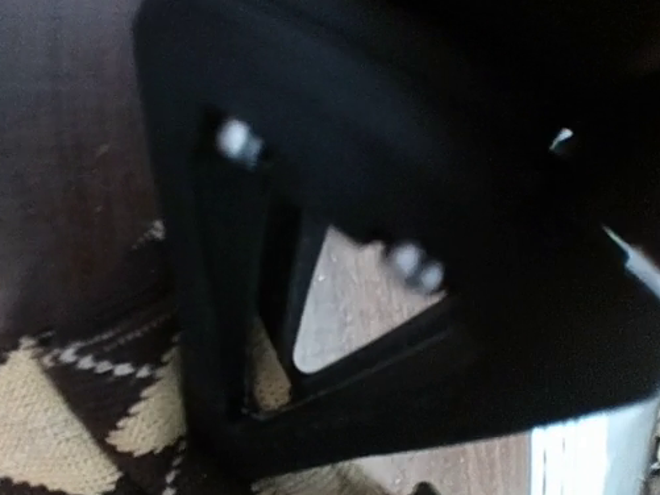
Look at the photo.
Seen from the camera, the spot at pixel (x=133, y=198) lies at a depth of 8.8 centimetres.
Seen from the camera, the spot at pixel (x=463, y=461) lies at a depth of 15.6 centimetres.
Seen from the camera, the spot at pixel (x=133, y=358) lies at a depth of 7.7 centimetres.
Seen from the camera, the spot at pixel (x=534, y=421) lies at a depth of 3.8 centimetres.
